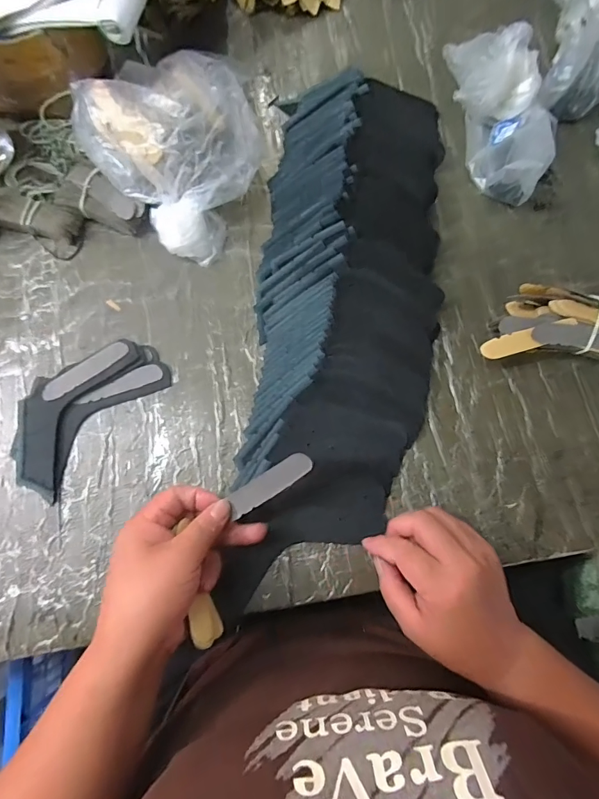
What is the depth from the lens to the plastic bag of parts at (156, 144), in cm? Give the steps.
Edges: (194, 50), (196, 263)
Physical size parallel to the image plane ≈ 21.9 cm
Apparent size = √((196 − 194)² + (263 − 50)²) = 213 px
Focal length ≈ 410 px
Distance = focal length × physical size ÷ apparent size = 410 × 21.9 ÷ 213 = 42.2 cm
